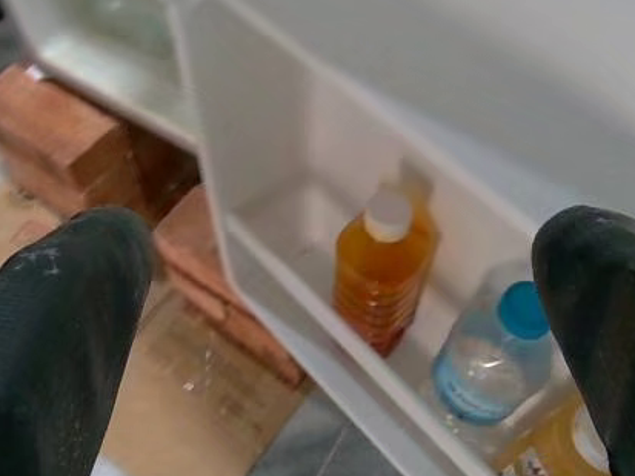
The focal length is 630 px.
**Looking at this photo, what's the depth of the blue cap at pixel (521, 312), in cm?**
37.3 cm

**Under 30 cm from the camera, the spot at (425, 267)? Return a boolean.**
false

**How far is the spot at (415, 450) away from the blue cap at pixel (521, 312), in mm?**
199 mm

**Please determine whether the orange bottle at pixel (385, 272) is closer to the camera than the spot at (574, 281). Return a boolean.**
false

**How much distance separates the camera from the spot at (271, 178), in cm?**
49.4 cm

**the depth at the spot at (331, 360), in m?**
0.561 m

